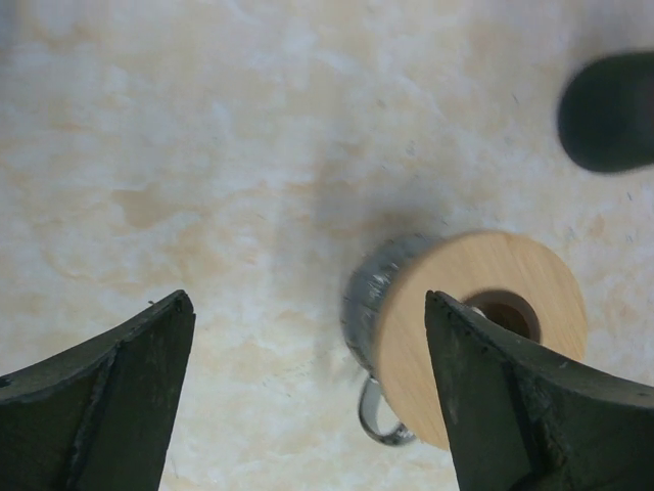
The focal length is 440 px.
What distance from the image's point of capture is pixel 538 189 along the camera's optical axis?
350 millimetres

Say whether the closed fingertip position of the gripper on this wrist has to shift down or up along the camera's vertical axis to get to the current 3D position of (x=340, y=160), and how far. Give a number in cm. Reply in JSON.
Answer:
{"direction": "up", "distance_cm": 7.9}

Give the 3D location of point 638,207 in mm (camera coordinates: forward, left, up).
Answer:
(374, -258, 32)

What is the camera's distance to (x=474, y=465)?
0.350 feet

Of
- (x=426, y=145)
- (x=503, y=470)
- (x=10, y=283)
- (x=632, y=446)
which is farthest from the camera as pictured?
(x=426, y=145)

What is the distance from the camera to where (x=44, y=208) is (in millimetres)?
270

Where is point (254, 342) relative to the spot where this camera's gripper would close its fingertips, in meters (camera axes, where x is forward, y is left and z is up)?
(0.165, 0.046, -0.050)

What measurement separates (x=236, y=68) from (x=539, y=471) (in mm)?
277

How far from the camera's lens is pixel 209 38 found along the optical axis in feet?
0.919

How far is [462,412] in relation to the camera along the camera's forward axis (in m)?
0.114

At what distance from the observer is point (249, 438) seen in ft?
1.059

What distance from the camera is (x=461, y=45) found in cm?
32.0

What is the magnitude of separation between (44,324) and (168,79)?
7.04 inches

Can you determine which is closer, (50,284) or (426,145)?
(50,284)

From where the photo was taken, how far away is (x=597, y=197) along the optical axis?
1.194ft

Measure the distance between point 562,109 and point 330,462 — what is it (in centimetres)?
32.3

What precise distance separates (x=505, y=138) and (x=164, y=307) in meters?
0.297

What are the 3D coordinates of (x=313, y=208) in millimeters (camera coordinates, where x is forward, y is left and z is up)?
(311, 10, 26)

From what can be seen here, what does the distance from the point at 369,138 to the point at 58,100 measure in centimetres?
20.2

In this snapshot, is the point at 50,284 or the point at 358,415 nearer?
the point at 50,284

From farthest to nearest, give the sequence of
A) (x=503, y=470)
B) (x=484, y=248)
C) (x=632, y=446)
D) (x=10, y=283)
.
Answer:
(x=10, y=283) > (x=484, y=248) > (x=503, y=470) > (x=632, y=446)

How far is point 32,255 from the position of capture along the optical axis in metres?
0.272

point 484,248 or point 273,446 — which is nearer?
point 484,248

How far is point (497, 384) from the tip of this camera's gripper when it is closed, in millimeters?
70

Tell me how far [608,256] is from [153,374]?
1.261 ft

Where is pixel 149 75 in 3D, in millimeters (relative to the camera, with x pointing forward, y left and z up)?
(274, 113, 108)

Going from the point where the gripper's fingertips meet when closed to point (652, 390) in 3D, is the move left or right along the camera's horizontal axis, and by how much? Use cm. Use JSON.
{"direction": "right", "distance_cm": 5.8}
